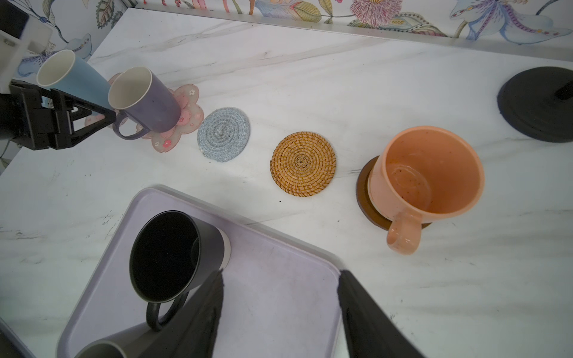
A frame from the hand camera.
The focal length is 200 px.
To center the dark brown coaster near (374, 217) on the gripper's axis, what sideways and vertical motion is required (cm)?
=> right: 13.2 cm and down: 9.1 cm
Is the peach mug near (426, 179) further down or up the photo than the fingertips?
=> up
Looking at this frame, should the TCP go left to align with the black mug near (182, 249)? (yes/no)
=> yes
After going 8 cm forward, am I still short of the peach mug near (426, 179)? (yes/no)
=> yes
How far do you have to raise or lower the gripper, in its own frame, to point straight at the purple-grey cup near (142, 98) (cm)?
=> up: 4.0 cm
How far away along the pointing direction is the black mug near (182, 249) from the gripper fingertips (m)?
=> around 0.152 m
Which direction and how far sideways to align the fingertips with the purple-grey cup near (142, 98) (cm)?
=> left: 23.1 cm
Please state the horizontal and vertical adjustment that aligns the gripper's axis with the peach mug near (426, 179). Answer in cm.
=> right: 19.7 cm and down: 4.2 cm
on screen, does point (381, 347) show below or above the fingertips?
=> below
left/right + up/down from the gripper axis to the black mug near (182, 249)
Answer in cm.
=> left: 14.5 cm and down: 13.9 cm
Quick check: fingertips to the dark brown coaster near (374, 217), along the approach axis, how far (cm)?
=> around 16.3 cm
